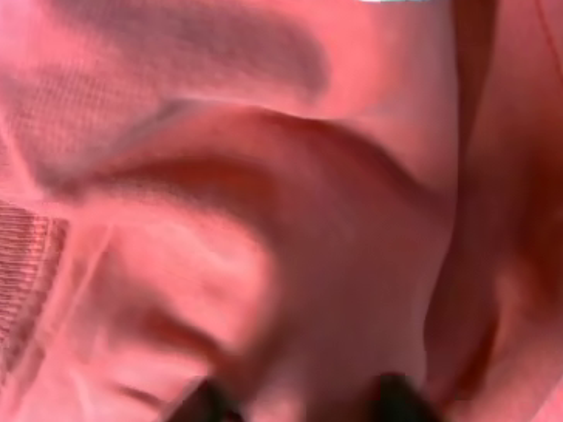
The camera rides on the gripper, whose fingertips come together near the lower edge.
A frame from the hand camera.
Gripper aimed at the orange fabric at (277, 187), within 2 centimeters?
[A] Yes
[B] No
[B] No
